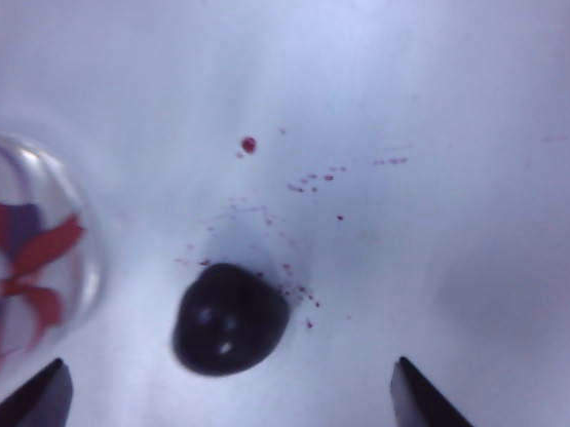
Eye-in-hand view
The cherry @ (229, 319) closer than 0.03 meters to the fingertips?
yes
